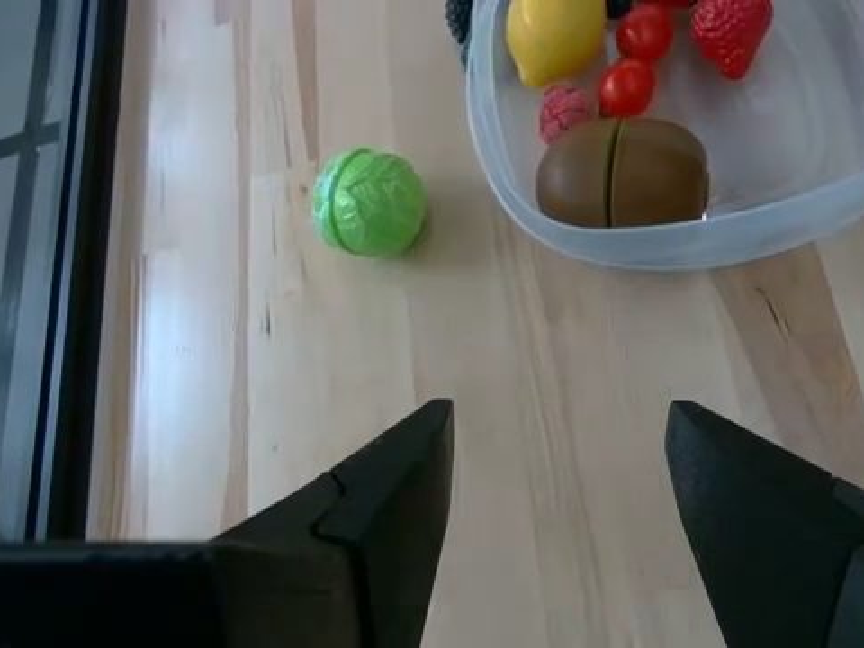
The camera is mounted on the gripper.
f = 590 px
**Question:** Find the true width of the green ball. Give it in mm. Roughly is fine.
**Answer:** Probably around 49 millimetres.

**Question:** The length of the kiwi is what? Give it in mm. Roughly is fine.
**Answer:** I make the kiwi about 63 millimetres.

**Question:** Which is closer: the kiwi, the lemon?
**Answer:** The kiwi, by the look of it.

